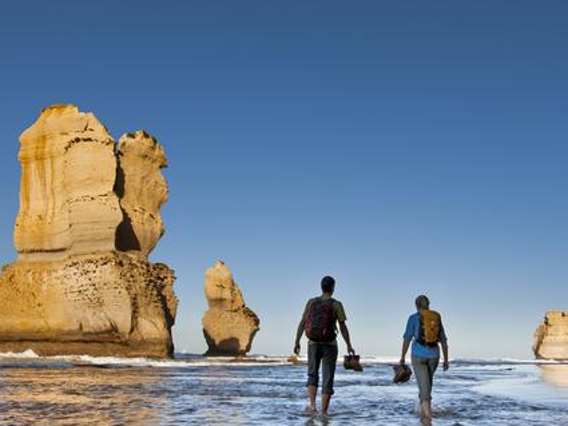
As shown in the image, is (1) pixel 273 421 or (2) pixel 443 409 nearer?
(1) pixel 273 421

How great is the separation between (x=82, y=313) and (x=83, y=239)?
6.24 m

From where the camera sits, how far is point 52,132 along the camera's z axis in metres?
56.2

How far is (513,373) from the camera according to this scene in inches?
1505

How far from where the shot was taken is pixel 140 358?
47951 mm

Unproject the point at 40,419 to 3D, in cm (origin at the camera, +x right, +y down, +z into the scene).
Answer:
(-336, 287, 1000)

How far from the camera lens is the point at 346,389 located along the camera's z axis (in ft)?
66.2

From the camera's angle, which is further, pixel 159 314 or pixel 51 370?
pixel 159 314

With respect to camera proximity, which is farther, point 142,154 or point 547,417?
point 142,154

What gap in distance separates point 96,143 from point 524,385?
1588 inches

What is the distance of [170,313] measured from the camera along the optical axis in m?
56.3

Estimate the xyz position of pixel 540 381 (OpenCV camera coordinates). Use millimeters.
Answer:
(9494, 6243, 25285)

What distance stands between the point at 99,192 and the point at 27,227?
679 cm

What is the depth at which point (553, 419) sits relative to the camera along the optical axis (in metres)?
10.4

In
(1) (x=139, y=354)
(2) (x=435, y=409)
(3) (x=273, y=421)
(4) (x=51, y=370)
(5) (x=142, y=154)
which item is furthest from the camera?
(5) (x=142, y=154)

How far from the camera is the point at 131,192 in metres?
59.9

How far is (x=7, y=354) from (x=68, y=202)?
39.9ft

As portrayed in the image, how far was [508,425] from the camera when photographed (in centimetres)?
990

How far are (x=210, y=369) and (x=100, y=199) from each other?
20.6 meters

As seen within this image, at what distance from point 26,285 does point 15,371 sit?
91.8ft

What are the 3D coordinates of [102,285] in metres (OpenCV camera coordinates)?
(-12.47, 4.98, 49.43)

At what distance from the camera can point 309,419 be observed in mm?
10615

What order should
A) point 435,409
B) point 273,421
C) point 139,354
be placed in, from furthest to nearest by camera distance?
point 139,354 → point 435,409 → point 273,421
